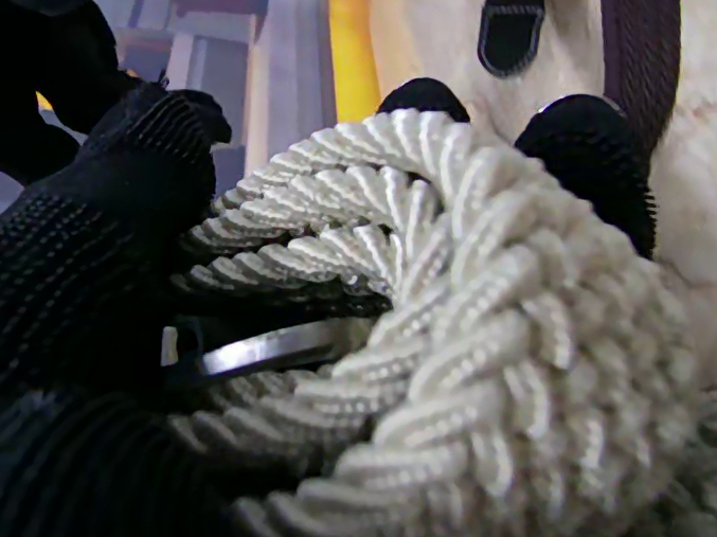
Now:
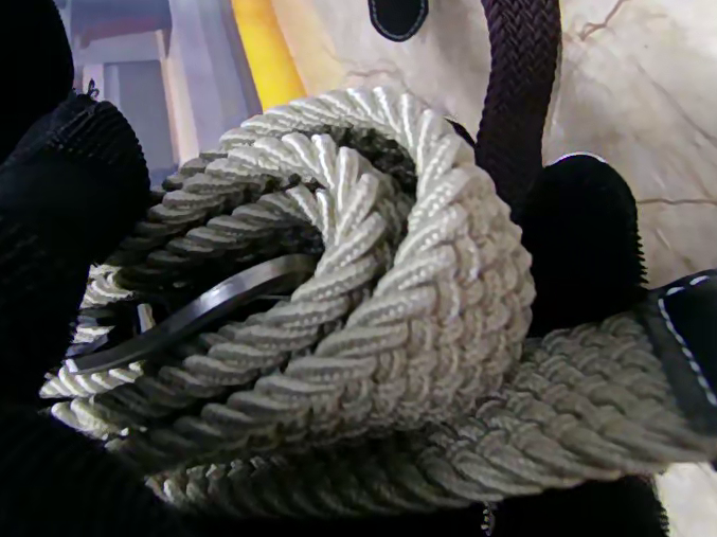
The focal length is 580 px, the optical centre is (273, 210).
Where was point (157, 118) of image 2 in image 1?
[237, 101]
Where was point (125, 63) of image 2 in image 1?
[215, 39]
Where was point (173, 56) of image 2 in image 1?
[261, 44]
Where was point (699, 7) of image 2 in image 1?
out of view
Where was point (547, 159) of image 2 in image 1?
hidden
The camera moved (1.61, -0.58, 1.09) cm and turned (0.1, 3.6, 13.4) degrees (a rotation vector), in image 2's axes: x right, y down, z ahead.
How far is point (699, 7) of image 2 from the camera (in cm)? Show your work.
Same point in image 1: out of view, so can't triangulate
Depth by eye ≈ 15.0 cm
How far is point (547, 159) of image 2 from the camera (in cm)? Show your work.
Same point in image 1: hidden, so can't triangulate
Depth by eye ≈ 23.4 cm
